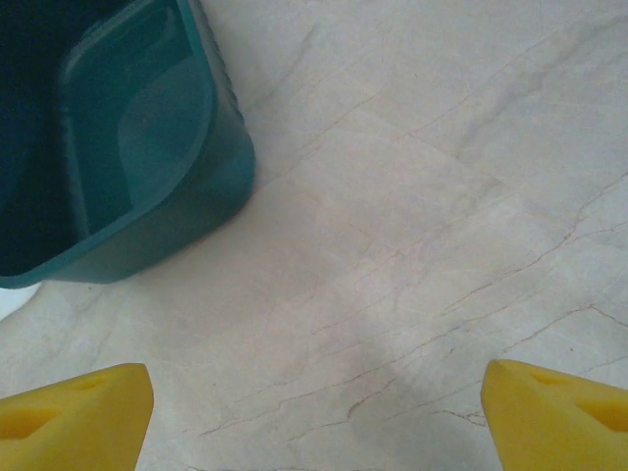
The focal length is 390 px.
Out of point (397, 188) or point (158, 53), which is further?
point (158, 53)

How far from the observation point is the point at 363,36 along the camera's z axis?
0.227 meters

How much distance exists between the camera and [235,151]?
196 millimetres

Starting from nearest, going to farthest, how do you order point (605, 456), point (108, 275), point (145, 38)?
point (605, 456) → point (108, 275) → point (145, 38)

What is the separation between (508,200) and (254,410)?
0.158 meters

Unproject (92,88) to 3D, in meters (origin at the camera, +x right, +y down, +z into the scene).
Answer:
(-0.172, -0.118, 0.304)

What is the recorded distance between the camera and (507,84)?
189 millimetres

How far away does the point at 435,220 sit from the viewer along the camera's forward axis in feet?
0.606

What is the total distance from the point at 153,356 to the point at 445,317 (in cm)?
16.3

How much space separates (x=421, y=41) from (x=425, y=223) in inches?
4.15

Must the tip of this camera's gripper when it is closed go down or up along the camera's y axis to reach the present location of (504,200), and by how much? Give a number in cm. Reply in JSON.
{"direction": "up", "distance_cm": 5.2}

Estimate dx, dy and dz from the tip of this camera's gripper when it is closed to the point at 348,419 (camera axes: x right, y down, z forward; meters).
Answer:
(0.017, 0.048, 0.083)

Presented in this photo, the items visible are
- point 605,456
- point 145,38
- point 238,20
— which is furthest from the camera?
point 145,38

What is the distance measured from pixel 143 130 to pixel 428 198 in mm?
202

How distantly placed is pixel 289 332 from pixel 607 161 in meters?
0.164

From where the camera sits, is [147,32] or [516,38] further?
[147,32]

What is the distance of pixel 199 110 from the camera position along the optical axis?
257 millimetres

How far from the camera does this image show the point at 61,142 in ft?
0.950

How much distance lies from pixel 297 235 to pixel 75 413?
0.492 feet

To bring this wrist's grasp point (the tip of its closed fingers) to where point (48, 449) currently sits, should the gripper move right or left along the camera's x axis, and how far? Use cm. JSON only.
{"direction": "left", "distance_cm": 4.2}

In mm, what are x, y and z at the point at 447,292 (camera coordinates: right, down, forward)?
(63, 25, 174)

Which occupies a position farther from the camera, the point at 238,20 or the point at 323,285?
the point at 238,20

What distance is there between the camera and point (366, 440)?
17.0 centimetres

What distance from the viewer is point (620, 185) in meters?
0.161

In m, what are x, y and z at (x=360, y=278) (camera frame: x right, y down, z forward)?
(0.025, 0.020, 0.191)

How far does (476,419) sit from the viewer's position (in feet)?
0.517

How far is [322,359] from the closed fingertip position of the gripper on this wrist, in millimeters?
97
